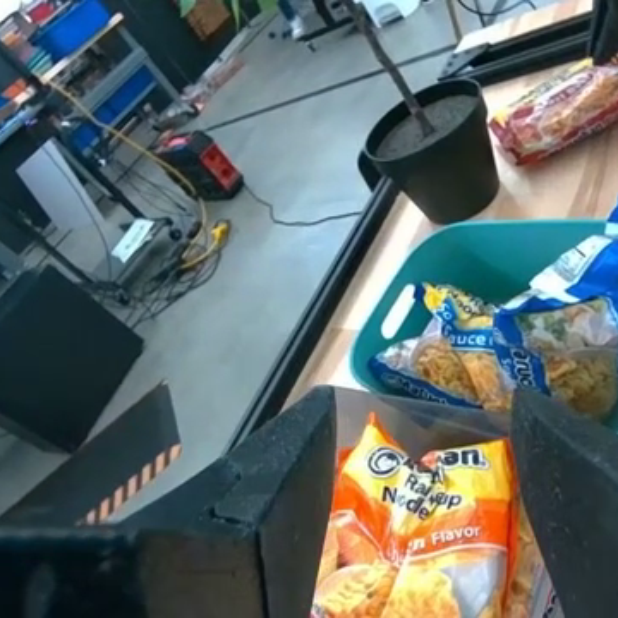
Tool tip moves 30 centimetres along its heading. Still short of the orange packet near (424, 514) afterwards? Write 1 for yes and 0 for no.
0
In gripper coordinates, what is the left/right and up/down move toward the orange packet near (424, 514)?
right 1.4 centimetres / down 13.0 centimetres
